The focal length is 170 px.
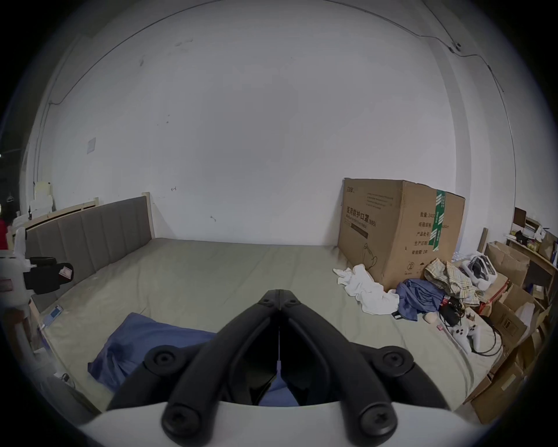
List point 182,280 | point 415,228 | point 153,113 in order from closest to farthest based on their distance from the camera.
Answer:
point 415,228
point 182,280
point 153,113

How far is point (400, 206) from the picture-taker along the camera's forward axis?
20.19 inches

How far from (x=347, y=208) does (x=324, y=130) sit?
556 mm

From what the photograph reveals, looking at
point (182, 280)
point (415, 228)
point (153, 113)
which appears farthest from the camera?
point (153, 113)

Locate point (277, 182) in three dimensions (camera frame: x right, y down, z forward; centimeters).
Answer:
(-0.7, -28.5, 109.6)

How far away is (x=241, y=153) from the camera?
3.428ft

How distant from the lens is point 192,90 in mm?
893

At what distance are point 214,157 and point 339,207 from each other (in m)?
0.959

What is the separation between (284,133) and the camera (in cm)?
100.9

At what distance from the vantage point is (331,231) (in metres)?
1.189

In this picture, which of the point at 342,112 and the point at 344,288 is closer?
the point at 344,288

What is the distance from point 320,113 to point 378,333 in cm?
126.3

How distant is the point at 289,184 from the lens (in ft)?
3.608

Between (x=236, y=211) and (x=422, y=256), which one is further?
(x=236, y=211)

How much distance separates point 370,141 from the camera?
100.4 cm

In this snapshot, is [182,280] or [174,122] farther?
[174,122]

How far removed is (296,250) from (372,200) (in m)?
0.578

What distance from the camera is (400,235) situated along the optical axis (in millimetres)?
540

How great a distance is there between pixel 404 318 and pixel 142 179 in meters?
1.891

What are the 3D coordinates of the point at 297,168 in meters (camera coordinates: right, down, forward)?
(0.124, -0.374, 1.073)

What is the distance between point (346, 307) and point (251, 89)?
1405 mm

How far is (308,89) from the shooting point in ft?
3.002

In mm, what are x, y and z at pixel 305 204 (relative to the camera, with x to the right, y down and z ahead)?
(183, -139, 1136)
